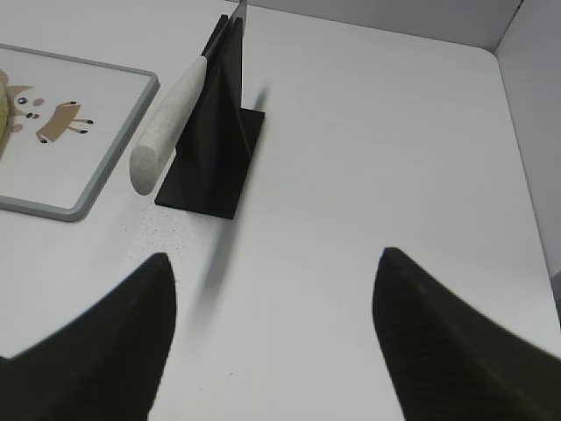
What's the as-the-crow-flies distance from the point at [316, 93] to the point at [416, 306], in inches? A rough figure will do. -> Approx. 19 inches.
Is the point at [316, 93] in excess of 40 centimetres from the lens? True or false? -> True.
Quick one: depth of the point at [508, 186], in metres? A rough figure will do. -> Approx. 0.47 metres.
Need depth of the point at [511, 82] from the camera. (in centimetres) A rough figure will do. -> Approx. 57 centimetres.
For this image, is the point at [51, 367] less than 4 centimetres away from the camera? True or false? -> False.
